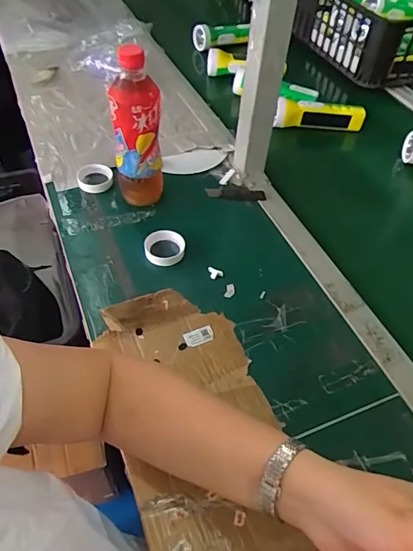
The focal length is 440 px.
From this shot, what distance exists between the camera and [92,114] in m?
0.83

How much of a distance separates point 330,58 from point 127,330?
86.5 cm

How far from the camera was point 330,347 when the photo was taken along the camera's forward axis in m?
0.52

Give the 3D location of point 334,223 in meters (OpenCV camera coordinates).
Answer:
(0.277, -0.112, 0.952)

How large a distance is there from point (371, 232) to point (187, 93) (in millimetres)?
485

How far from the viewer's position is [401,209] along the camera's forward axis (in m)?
0.95

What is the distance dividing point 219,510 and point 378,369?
0.24 m

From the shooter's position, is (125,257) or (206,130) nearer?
(125,257)

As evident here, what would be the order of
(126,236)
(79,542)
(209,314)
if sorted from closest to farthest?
(79,542) < (209,314) < (126,236)

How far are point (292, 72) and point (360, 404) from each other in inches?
37.31

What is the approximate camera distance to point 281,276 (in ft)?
1.94

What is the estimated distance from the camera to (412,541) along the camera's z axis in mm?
247

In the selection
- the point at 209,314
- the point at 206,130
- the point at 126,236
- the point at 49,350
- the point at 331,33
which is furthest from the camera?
the point at 331,33

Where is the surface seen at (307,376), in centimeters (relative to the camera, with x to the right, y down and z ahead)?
(11.4, 11.3, 49.5)

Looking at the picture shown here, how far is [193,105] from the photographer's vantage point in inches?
34.20

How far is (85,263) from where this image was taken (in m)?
0.59

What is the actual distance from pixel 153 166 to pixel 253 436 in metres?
0.42

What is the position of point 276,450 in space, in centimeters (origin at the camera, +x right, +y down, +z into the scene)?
(4.8, 12.0, 30.2)

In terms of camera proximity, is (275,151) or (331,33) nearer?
(275,151)

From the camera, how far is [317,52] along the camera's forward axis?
107.1 centimetres

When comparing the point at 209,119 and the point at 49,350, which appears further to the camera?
the point at 209,119

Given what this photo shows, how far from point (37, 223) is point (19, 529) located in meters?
0.69

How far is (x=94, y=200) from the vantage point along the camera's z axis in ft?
2.24
